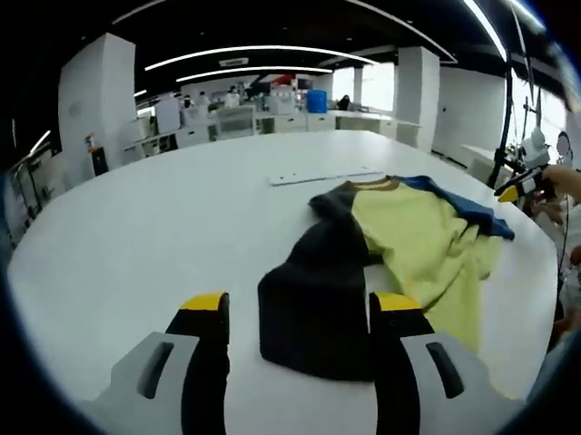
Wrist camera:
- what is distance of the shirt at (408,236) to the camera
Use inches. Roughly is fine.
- 10 in
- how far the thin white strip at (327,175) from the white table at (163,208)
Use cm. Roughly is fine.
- 36 cm
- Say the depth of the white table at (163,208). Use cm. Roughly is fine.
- 32 cm
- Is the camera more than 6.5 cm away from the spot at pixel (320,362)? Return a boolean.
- True
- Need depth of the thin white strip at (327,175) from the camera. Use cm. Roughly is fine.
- 43 cm
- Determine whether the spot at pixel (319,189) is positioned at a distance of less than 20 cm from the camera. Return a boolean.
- False
